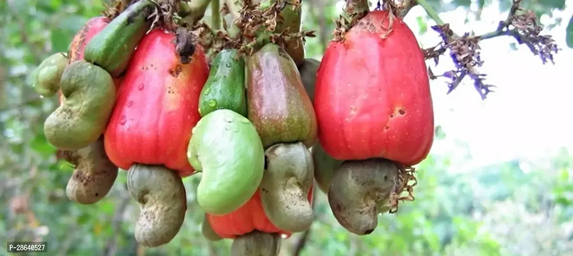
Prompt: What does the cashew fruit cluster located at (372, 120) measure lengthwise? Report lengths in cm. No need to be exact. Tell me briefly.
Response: Roughly 9 cm at its longest.

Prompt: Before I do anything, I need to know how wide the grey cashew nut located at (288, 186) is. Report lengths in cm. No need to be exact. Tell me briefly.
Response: Maybe 2 cm.

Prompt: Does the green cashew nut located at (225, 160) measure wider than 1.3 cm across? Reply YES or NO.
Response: YES

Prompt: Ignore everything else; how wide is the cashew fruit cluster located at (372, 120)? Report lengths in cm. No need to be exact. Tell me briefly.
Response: 5 cm, roughly.

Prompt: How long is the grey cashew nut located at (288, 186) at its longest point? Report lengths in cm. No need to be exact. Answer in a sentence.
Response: I'd say 3 cm.

